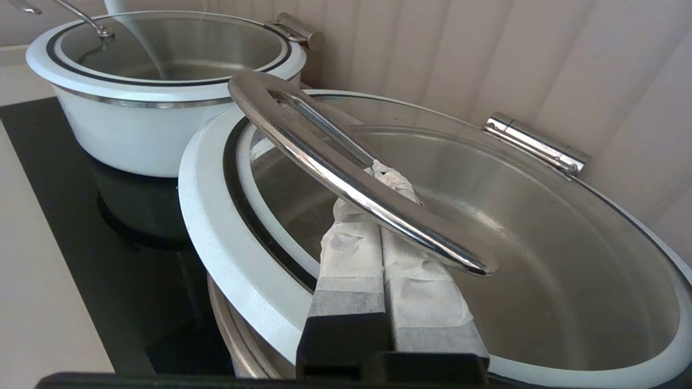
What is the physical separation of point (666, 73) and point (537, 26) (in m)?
0.12

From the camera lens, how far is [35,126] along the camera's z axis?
511mm

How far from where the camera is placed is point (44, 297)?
0.30 metres

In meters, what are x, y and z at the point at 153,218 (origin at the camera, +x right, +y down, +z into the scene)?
(-0.220, 0.025, 0.393)

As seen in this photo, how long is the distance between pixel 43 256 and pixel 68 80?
182 mm

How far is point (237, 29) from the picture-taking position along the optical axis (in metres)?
0.56

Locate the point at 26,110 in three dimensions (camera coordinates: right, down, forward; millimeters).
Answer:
(-503, -134, 541)

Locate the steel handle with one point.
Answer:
[346, 173]

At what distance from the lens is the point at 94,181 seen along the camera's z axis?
429 millimetres

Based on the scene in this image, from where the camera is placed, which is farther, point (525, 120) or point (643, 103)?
point (525, 120)

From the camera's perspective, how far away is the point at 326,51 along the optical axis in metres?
0.61

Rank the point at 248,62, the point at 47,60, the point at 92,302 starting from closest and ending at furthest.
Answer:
the point at 92,302
the point at 47,60
the point at 248,62

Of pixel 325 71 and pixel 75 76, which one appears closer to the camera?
pixel 75 76

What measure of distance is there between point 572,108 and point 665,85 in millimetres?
75

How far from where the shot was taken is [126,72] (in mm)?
520

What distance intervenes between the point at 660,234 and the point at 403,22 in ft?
1.28

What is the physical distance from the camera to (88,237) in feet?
1.19

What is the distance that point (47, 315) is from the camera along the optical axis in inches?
11.51
